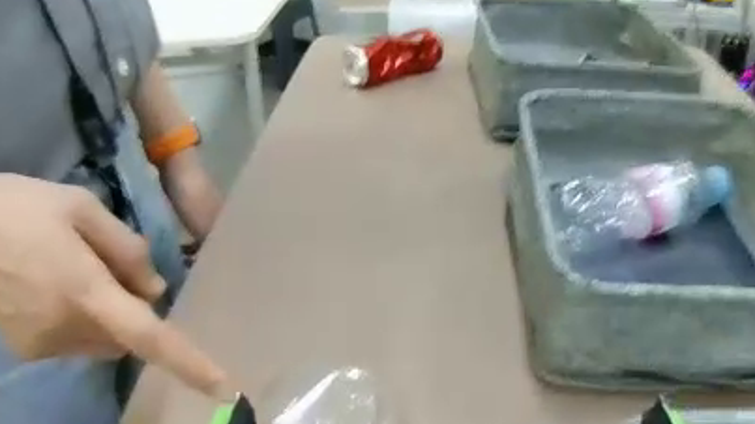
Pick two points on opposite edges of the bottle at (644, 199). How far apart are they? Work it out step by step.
Real size ~ 5.4 cm
Edges: (638, 168), (651, 236)
Size in pixels = sqrt((651 - 638)**2 + (236 - 168)**2) = 69 px
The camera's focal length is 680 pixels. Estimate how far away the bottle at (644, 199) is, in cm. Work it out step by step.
Depth = focal length * real size / size in pixels = 680 * 5.4 / 69 = 53.2 cm
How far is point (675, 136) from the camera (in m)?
0.591
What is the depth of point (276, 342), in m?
0.441
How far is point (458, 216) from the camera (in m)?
0.565
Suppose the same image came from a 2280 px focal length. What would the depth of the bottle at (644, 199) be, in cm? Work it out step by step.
Depth = focal length * real size / size in pixels = 2280 * 5.4 / 69 = 178.4 cm
